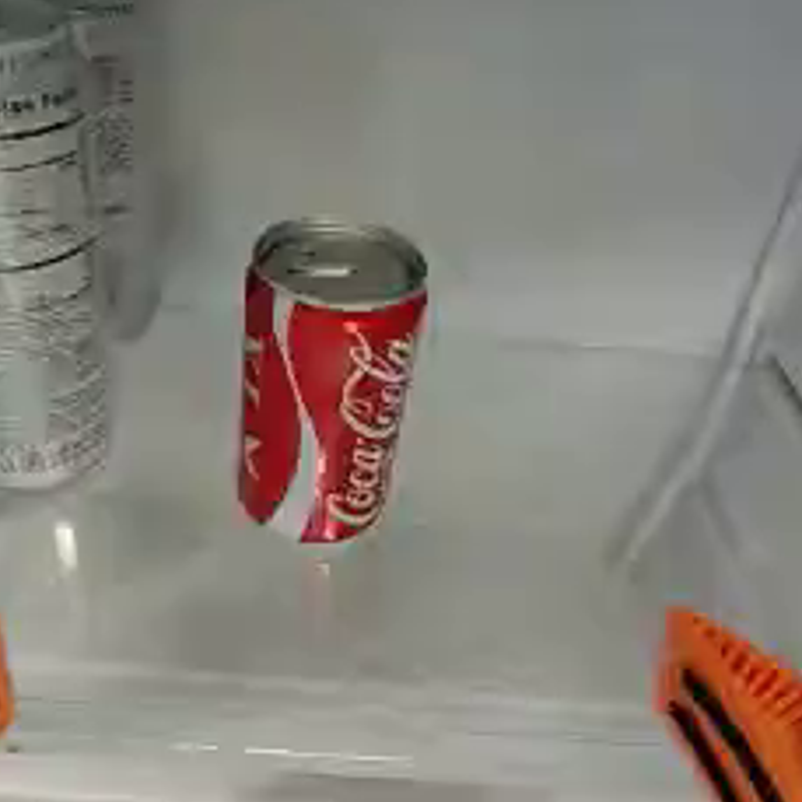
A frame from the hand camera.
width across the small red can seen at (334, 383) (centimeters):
5.2
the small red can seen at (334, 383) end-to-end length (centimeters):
11.2
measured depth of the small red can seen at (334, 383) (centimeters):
25.5
